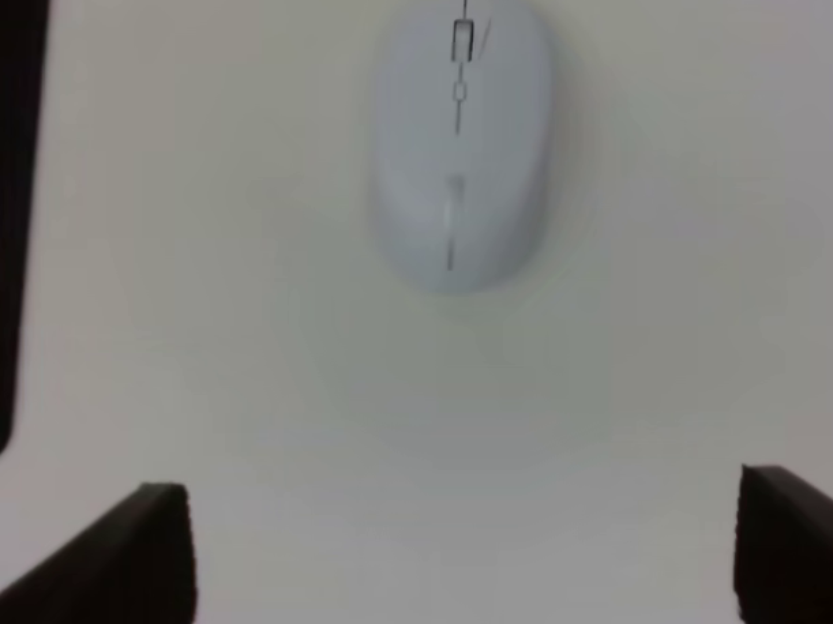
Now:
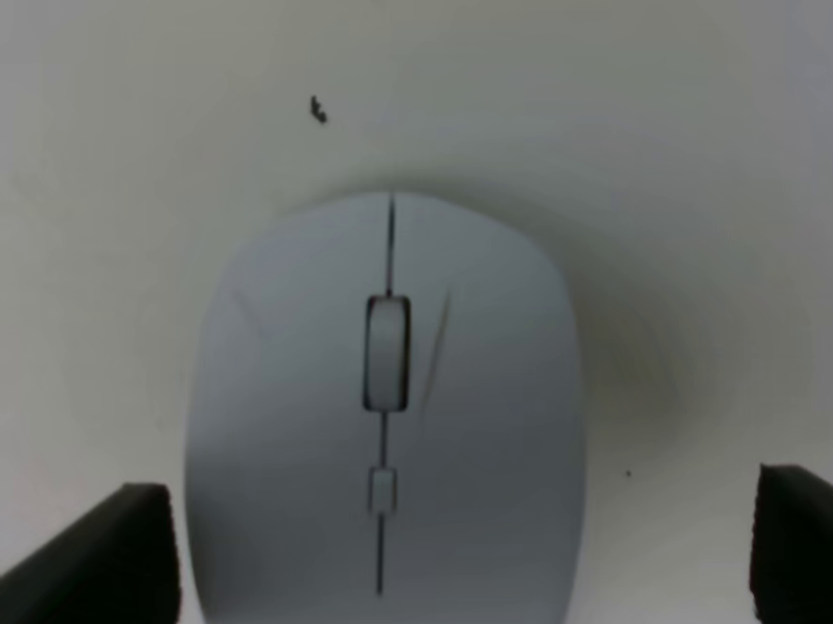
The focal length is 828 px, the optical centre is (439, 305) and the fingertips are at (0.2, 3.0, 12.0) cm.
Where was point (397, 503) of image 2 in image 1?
[466, 96]
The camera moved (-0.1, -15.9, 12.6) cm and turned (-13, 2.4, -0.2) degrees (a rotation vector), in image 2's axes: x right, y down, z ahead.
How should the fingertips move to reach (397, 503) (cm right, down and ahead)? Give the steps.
Same point in image 1: (466, 96)
Lens distortion: small
Corrected for the turn = (466, 96) rotated by (13, -2.4, 0.2) degrees = (433, -120)
Parallax in y = -120 - 503 = -623 px
Pixels from centre = -120 - 305 = -425 px
Depth = (focal length * move down - pixels from centre * move ahead) / parallax = (828 * (-15.9) - (-425) * 12.6) / (-623) = (-13165.2 - (-5355)) / (-623) = -7810.2 / (-623) = 12.5 cm
Right of the camera = (x - centre x) * depth / focal length = (397 - 439) * 12.5 / 828 = -0.6 cm
Down from the camera = (y - centre y) * depth / focal length = (503 - 305) * 12.5 / 828 = 3.0 cm
Offset = (right, down, depth) - fingertips = (-0.6, 3.0, 12.5) - (0.2, 3.0, 12.0) = (-0.8, 0.0, 0.5) cm
Would the fingertips close on that exact spot? maybe
